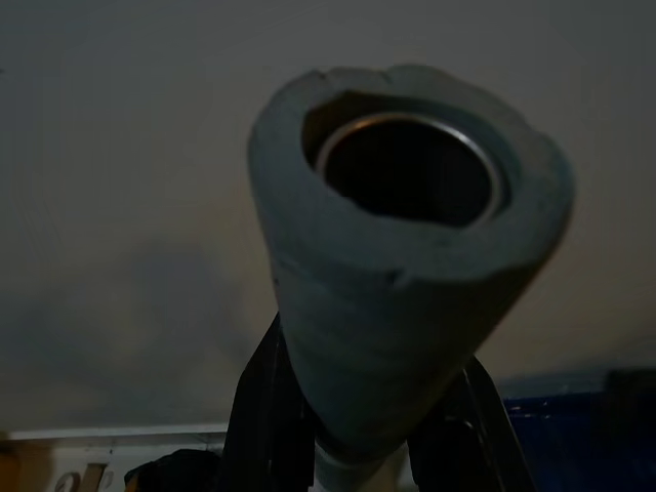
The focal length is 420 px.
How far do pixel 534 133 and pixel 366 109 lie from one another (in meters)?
0.03

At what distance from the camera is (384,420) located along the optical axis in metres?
0.06

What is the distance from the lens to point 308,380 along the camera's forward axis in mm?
62

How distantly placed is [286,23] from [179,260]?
0.19 meters

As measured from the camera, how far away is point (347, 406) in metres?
0.06

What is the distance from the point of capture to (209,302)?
343mm

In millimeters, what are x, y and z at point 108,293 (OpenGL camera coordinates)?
(-183, -40, -340)

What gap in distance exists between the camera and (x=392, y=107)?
6.2cm

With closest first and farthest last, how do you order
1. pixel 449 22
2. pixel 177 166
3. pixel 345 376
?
pixel 345 376 < pixel 449 22 < pixel 177 166

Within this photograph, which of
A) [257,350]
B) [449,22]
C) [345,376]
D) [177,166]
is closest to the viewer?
[345,376]

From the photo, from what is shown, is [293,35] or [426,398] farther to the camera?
[293,35]

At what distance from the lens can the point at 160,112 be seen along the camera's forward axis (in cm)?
22.5

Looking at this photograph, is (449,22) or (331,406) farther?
(449,22)

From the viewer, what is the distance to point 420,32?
0.625 feet

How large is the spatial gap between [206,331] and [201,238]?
11.8cm

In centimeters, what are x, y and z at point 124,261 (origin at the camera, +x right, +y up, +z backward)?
(-15.5, -1.3, -31.2)

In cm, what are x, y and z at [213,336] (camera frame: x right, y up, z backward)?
(-10.7, -8.4, -37.9)

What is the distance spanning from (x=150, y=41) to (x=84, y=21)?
29 mm

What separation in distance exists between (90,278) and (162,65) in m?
0.20

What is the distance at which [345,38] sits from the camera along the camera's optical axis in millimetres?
193

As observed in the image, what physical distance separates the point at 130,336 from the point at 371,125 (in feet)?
1.28

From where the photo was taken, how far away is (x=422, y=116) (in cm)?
6.1

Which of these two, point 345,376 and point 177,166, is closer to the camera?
point 345,376
